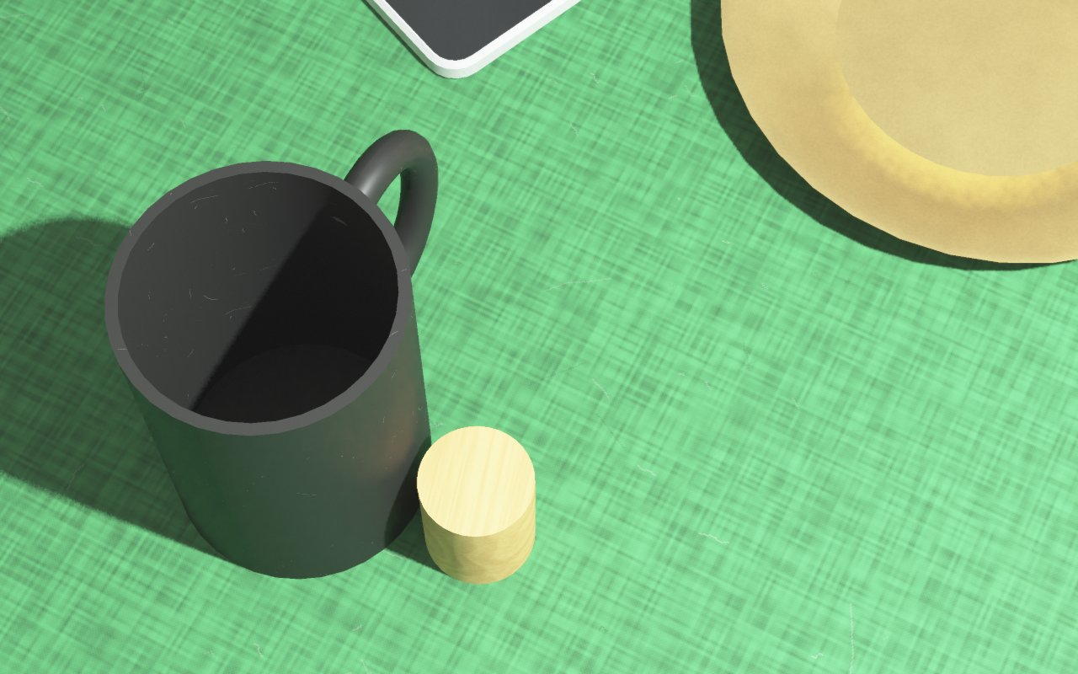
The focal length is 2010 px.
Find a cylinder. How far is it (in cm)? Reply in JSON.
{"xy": [477, 504], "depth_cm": 50.4}
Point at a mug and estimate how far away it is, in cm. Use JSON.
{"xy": [279, 341], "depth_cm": 55.6}
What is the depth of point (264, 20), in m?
0.610
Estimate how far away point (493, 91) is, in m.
0.600
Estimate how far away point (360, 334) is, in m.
0.544
